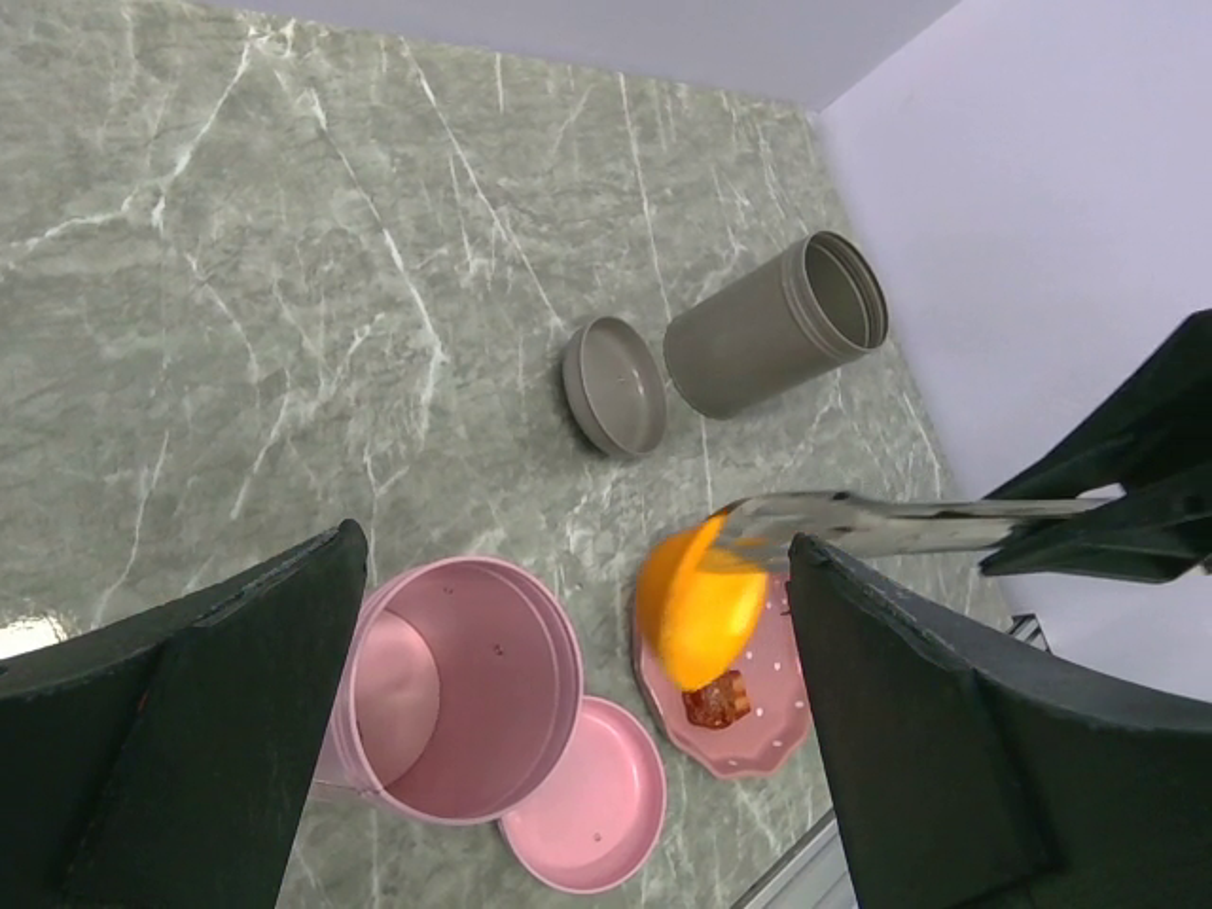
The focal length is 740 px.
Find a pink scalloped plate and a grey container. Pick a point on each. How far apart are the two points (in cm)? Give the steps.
Pink scalloped plate: pixel (754, 747), depth ≈ 57.2 cm
Grey container: pixel (805, 313), depth ≈ 54.1 cm
Difference across the image ≈ 33.1 cm
Depth difference = 57.2 − 54.1 = 3.1 cm
Total distance = √(difference across the image² + depth difference²) = √(33.1² + 3.1²) = 33.2 cm
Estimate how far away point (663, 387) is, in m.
0.62
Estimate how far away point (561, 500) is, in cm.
54.1
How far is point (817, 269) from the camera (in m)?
0.61
